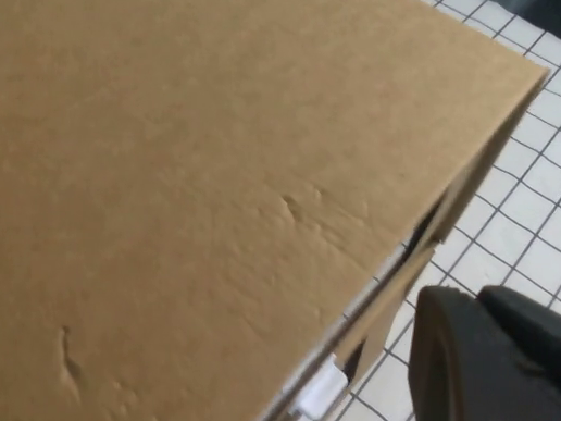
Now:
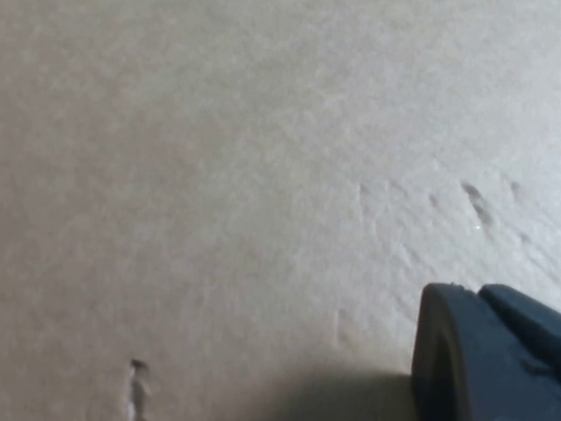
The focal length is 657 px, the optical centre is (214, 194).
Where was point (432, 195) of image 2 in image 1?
[260, 208]
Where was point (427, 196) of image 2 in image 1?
[256, 209]
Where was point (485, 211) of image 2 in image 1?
[297, 212]
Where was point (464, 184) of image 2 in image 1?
[285, 197]
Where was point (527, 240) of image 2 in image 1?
[326, 227]
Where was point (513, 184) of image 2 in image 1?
[322, 191]
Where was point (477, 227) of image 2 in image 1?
[290, 224]
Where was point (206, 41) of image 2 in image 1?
[113, 138]
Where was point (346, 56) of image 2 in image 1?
[209, 127]
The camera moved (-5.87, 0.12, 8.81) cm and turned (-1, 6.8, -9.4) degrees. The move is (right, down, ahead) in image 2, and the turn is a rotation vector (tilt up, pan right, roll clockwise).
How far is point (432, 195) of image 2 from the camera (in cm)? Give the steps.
Match in image 1: (260, 208)
Lens distortion: small
With the camera's turn undone = (260, 208) rotated by (1, -6.8, 9.4) degrees = (180, 197)
Shift in x = 180 - 432 = -252 px
Pixels from centre = 180 - 214 = -34 px
Depth = (focal length × move right - pixels from centre × move ahead) / shift = (657 × (-5.87) - (-34) × 8.81) / (-252) = (-3856.59 - (-299.54)) / (-252) = -3557.05 / (-252) = 14.1 cm
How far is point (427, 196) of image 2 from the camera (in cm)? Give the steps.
Match in image 1: (256, 209)
Lens distortion: small
With the camera's turn undone = (256, 209) rotated by (1, -6.8, 9.4) degrees = (176, 198)
Shift in x = 176 - 427 = -251 px
Pixels from centre = 176 - 214 = -38 px
Depth = (focal length × move right - pixels from centre × move ahead) / shift = (657 × (-5.87) - (-38) × 8.81) / (-251) = (-3856.59 - (-334.78)) / (-251) = -3521.81 / (-251) = 14.0 cm
